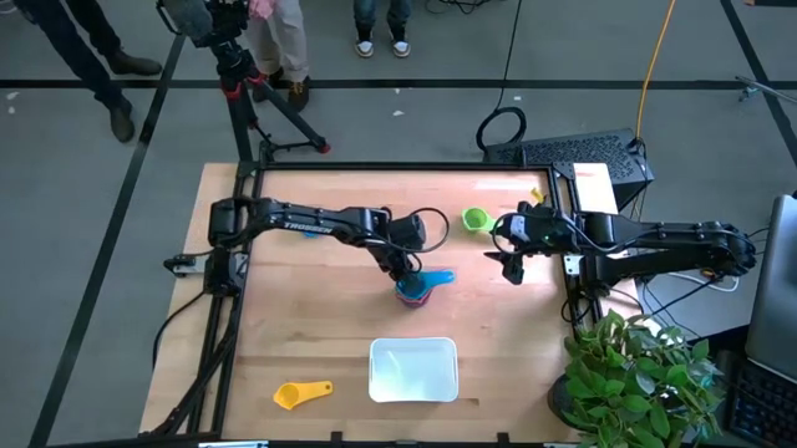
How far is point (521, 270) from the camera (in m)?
0.823
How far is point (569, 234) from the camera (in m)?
0.737
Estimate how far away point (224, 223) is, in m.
0.695
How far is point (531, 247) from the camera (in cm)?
81.5
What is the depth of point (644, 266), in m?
0.838
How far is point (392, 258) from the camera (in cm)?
87.8
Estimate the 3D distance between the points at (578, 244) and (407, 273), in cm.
35.3
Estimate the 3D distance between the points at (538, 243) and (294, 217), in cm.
47.6
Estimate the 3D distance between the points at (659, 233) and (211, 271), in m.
0.903
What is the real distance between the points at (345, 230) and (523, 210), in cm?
39.0
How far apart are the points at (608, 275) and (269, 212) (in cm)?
73.3
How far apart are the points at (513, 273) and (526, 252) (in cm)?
6.1
